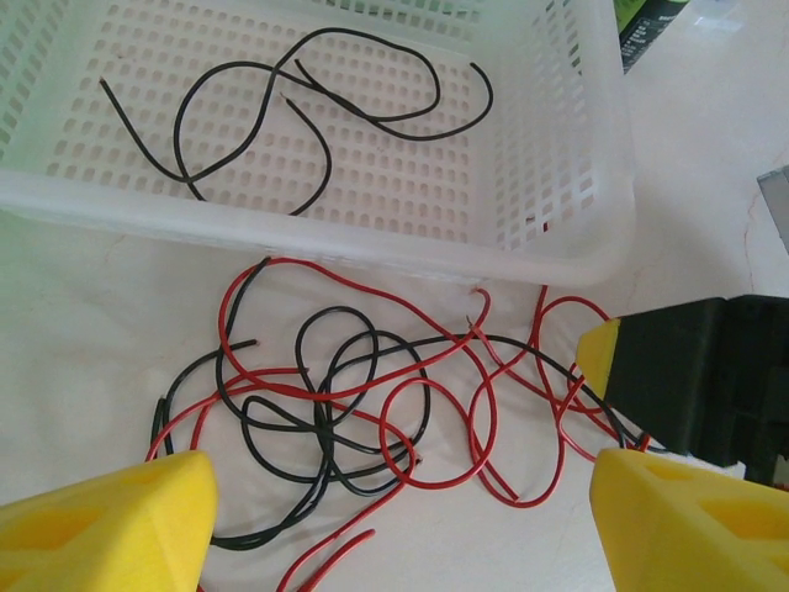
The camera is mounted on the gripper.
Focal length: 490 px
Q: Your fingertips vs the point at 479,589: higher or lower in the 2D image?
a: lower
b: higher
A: b
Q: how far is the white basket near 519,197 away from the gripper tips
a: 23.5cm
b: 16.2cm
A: a
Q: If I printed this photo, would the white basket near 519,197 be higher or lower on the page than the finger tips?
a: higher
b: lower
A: a
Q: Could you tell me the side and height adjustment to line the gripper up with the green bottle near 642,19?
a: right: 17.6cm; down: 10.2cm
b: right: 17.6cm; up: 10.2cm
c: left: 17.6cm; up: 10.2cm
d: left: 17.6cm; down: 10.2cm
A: b
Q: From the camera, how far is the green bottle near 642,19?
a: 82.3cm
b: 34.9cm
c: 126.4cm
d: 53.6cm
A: b
